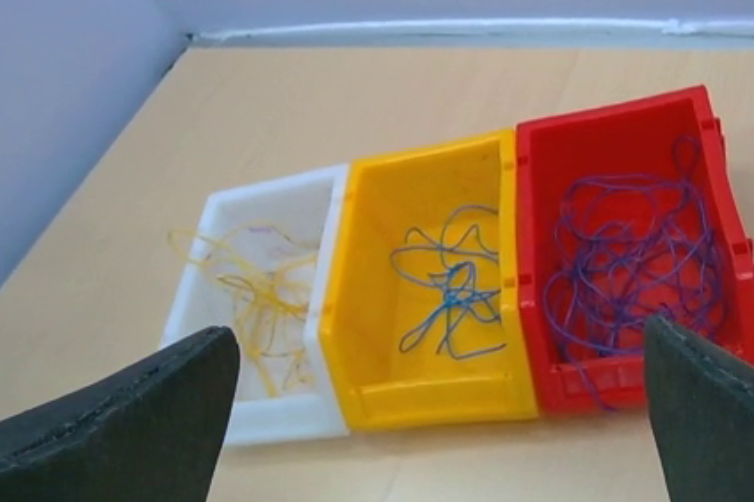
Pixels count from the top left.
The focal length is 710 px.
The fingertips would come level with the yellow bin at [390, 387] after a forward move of 12 centimeters.
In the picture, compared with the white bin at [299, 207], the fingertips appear lower.
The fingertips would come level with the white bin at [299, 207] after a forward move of 27 centimeters.
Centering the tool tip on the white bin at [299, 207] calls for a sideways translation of 11 centimeters to the left.
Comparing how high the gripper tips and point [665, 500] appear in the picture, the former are higher.
